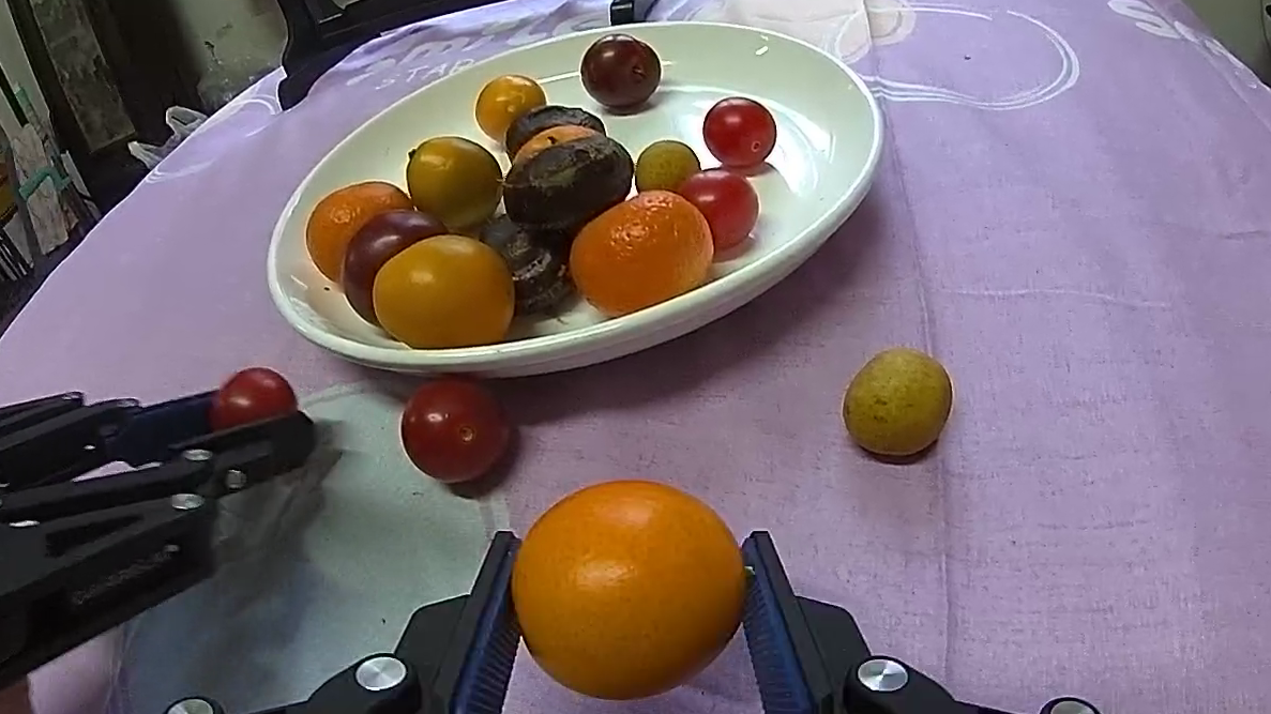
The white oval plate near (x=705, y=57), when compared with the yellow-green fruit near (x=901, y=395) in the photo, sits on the left.
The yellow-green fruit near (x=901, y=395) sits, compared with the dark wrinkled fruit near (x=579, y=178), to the right in the photo.
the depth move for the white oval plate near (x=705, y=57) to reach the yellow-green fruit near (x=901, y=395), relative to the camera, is closer
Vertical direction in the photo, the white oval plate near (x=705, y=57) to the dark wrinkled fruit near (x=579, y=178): down.
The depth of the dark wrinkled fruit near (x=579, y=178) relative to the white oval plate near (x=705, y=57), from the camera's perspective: closer.
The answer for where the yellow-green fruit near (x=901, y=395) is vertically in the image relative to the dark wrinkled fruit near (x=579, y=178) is down.
